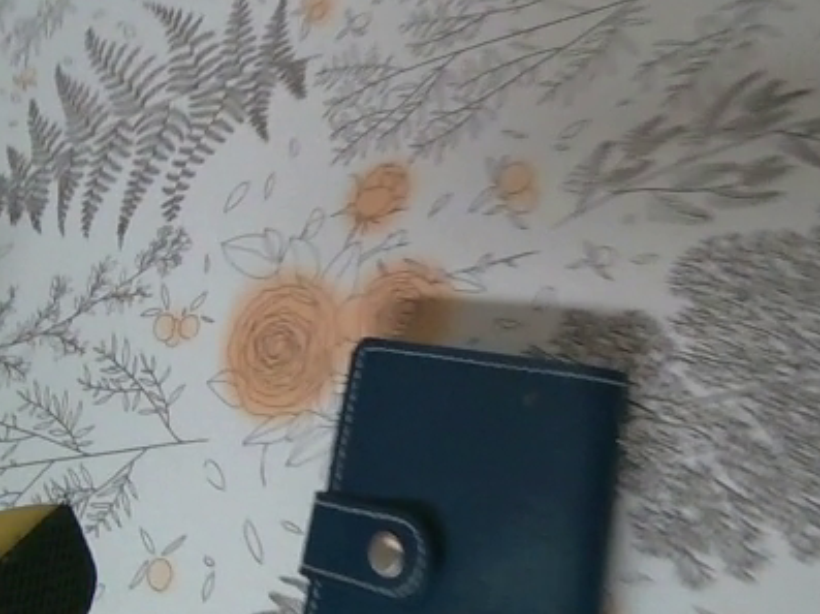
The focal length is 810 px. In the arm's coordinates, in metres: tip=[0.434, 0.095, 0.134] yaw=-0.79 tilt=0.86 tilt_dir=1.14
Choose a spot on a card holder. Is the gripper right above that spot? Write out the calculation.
Card holder: pixel (490, 478)
Spot straight below the gripper: (665, 528)
Error right in the picture ≈ -0.038 m
Error up in the picture ≈ 0.013 m
Picture right, in the arm's axes = (cos(yaw), sin(yaw)) = (cos(-0.79), sin(-0.79)) = (0.704, -0.710)
Picture up, in the arm's axes = (-sin(yaw), cos(yaw)) = (0.710, 0.704)
Move = error right × picture right + error up × picture up = -0.038 × (0.704, -0.710) + 0.013 × (0.710, 0.704) = (-0.018, 0.036) m
Target = tip + move = (0.434, 0.095) + (-0.018, 0.036) = (0.416, 0.131) m
Distance to move = √((-0.018)² + 0.036²) = 0.040 m
Lined up (within 0.02 m)? 0.040 ≥ 0.02, so no
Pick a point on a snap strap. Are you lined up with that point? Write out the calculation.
Snap strap: pixel (370, 546)
Spot straight below the gripper: (665, 528)
Error right in the picture ≈ -0.069 m
Error up in the picture ≈ -0.002 m
Picture right, in the arm's axes = (cos(yaw), sin(yaw)) = (cos(-0.79), sin(-0.79)) = (0.704, -0.710)
Picture up, in the arm's axes = (-sin(yaw), cos(yaw)) = (0.710, 0.704)
Move = error right × picture right + error up × picture up = -0.069 × (0.704, -0.710) + (-0.002) × (0.710, 0.704) = (-0.050, 0.048) m
Target = tip + move = (0.434, 0.095) + (-0.050, 0.048) = (0.384, 0.143) m
Distance to move = √((-0.050)² + 0.048²) = 0.069 m
Lined up (within 0.02 m)? 0.069 ≥ 0.02, so no
